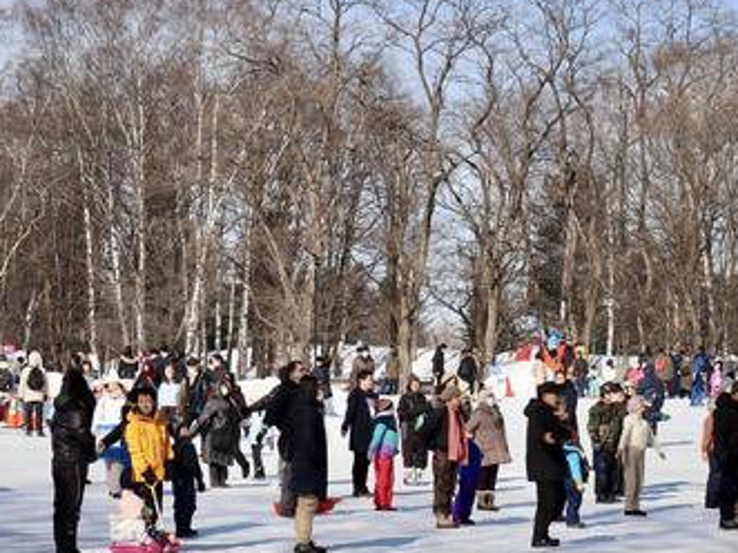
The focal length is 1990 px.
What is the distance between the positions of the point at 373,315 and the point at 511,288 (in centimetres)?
567

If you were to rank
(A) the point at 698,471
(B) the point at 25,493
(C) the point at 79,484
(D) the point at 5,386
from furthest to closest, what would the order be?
(D) the point at 5,386 > (A) the point at 698,471 > (B) the point at 25,493 > (C) the point at 79,484

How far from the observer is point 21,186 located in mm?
66414

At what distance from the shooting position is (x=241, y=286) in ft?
225

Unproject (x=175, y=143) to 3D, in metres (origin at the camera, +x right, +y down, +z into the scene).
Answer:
(-5.97, -4.08, 61.76)

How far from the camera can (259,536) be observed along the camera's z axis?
20.0 metres

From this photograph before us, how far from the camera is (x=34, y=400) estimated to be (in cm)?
3820

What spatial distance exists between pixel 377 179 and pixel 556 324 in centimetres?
1246

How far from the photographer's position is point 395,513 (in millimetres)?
23213

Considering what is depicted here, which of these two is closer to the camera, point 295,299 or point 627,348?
point 295,299

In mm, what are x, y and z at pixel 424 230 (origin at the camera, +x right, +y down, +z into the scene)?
(1680, -1376, 60015)

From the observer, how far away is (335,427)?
4002 centimetres

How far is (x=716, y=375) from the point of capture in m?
51.8

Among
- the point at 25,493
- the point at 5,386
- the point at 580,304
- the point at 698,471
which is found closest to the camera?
the point at 25,493

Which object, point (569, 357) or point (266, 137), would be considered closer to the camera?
point (569, 357)

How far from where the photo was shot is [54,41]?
210 feet

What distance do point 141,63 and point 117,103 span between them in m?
2.90

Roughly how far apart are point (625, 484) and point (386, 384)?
89.8ft

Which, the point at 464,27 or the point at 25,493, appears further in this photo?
the point at 464,27

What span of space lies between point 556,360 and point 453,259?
30872mm

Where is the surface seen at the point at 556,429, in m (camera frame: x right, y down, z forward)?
(1.82, 1.48, 19.25)

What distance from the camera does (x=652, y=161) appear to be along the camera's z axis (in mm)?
70472

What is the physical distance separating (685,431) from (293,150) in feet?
73.7
